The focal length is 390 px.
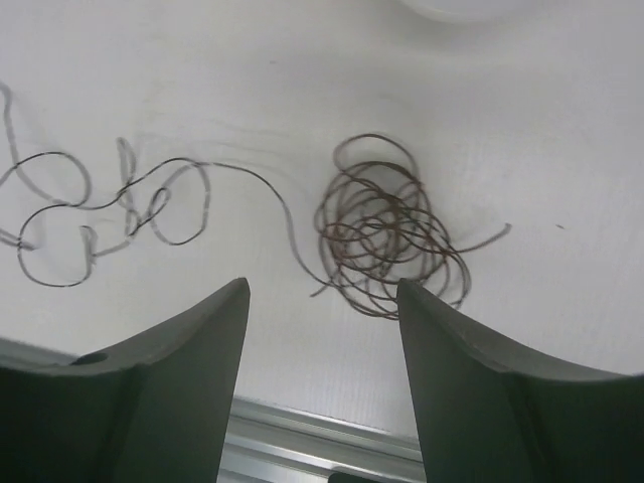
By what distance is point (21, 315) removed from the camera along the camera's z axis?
1.146ft

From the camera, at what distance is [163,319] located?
32.5 cm

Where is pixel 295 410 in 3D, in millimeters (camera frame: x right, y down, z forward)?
(-27, 138, 322)

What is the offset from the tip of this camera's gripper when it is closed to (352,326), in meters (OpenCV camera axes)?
(0.020, 0.046, 0.146)

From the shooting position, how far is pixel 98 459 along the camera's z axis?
58 millimetres

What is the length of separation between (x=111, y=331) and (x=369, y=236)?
23.9 cm

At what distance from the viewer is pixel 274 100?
0.270m

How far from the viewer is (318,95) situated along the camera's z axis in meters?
0.262

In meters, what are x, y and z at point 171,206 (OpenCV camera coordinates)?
(-0.120, -0.027, 0.302)

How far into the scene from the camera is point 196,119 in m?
0.285

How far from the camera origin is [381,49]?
0.823 ft

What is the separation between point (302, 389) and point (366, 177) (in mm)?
176

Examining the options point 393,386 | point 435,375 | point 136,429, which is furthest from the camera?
point 393,386

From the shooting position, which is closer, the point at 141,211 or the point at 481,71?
the point at 481,71

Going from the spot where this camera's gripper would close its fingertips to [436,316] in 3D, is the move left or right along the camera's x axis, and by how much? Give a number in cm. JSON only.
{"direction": "right", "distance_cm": 3.0}

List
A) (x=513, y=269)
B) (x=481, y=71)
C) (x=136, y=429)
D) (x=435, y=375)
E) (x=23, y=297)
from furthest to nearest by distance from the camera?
1. (x=23, y=297)
2. (x=513, y=269)
3. (x=481, y=71)
4. (x=435, y=375)
5. (x=136, y=429)

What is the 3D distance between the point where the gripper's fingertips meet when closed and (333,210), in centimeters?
13.3

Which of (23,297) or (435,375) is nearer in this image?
(435,375)

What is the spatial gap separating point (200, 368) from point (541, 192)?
0.766 feet

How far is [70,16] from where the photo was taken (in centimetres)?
28.9

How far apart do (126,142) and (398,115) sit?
20.4 centimetres

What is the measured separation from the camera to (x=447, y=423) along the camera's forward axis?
0.297ft

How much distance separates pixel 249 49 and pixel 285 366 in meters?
0.236

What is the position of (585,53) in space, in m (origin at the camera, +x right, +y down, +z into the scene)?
(0.149, -0.109, 0.230)

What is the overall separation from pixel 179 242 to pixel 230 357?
20.5 cm

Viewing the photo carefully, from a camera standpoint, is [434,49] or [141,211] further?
[141,211]

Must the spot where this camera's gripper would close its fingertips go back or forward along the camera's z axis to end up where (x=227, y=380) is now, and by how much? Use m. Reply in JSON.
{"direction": "back", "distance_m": 0.029}
